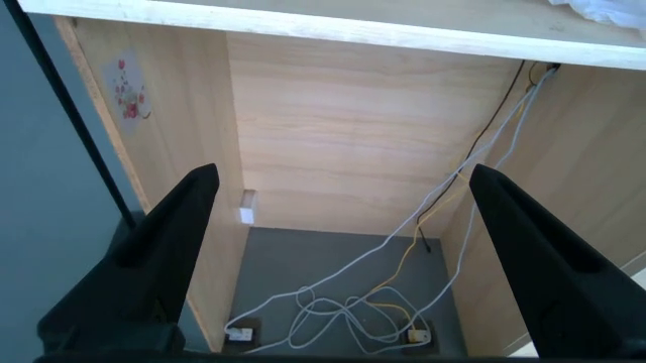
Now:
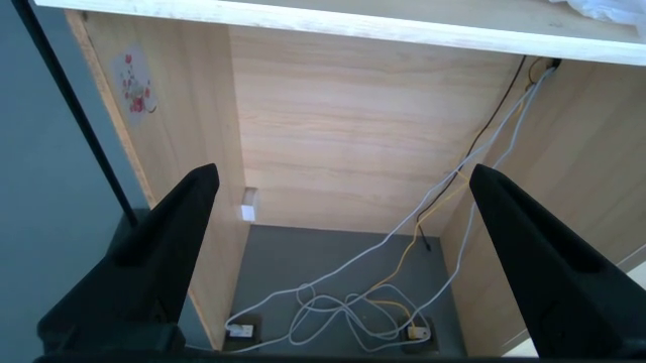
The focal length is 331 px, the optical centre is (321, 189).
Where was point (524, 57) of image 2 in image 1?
[523, 61]
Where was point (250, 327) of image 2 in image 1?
[250, 330]
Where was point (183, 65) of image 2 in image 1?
[179, 68]
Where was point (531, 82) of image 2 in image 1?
[531, 83]
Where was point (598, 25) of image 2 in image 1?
[600, 29]
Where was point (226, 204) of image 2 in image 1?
[225, 206]
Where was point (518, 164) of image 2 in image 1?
[519, 166]
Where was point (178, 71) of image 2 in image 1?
[173, 75]
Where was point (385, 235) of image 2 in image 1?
[385, 237]
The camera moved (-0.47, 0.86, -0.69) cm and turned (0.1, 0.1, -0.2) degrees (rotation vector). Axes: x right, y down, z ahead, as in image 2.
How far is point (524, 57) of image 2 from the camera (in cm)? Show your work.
Match in image 1: (523, 61)
Lens distortion: small
With the camera's turn undone = (523, 61) rotated by (-0.1, -0.1, 0.2) degrees = (523, 63)
Shift in y = 63 − 57 = 6 px, too small to triangulate
Depth by eye ≈ 78.5 cm
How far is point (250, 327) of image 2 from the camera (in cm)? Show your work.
Match in image 1: (250, 330)
Lens distortion: small
With the camera's turn undone = (250, 330) rotated by (-0.1, -0.1, 0.2) degrees = (249, 330)
Shift in y = 330 − 327 = 3 px, too small to triangulate
Depth by eye ≈ 103.1 cm
